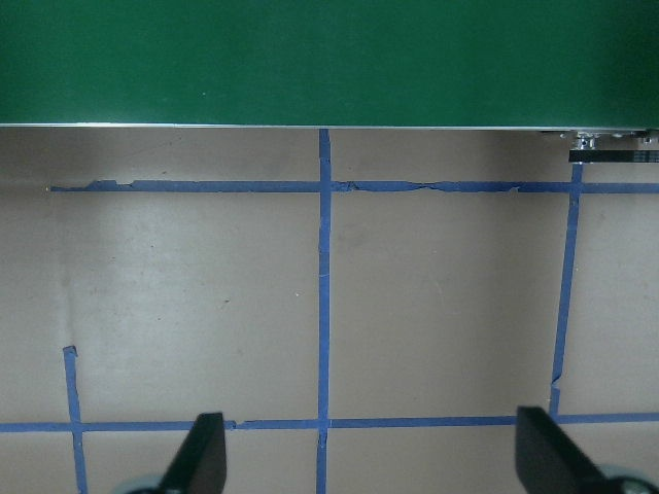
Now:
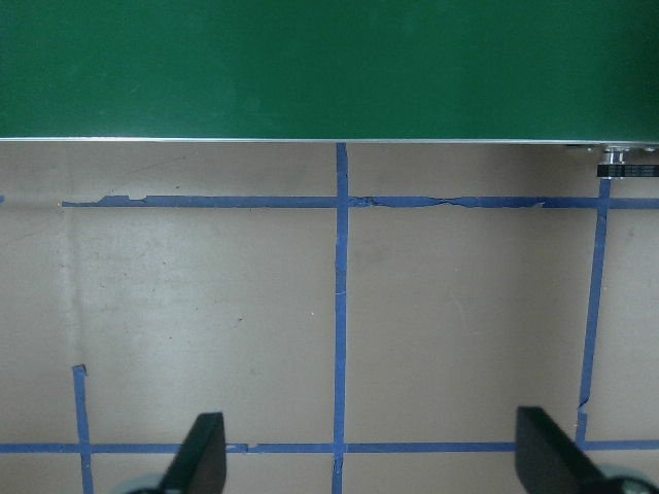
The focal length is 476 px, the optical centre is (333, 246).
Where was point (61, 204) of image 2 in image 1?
[49, 189]
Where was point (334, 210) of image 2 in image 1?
[317, 194]
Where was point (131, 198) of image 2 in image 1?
[118, 182]
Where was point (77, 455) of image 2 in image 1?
[69, 433]
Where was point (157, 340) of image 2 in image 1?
[145, 321]
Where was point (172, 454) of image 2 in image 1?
[162, 431]
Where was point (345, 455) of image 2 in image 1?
[329, 430]
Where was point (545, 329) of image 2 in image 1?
[520, 309]
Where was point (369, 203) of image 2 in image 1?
[351, 187]
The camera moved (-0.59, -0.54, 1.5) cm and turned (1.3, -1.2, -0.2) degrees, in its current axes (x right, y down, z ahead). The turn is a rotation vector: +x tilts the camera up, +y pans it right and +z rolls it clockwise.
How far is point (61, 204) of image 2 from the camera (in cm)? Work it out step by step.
In image 1: (49, 189)
Lens distortion: small
Corrected for the turn = (49, 189) rotated by (-1.3, 1.2, 0.2) degrees = (63, 200)
Disparity in y = 200 - 204 = -4 px, too small to triangulate
Depth ~ 42.8 cm
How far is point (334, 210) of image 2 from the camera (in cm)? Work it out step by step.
In image 1: (317, 194)
Lens distortion: small
Corrected for the turn = (317, 194) rotated by (-1.3, 1.2, 0.2) degrees = (327, 205)
Disparity in x = 327 - 334 = -7 px, too small to triangulate
Depth ~ 43.4 cm
